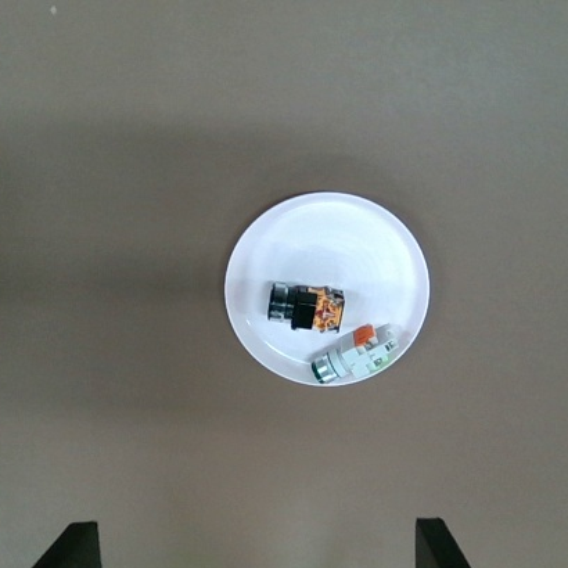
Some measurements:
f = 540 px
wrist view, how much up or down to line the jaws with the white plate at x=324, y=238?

Up by 10.8 centimetres.

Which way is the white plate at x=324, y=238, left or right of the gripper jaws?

Right.

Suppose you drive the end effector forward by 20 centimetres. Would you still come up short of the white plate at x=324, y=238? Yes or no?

Yes.

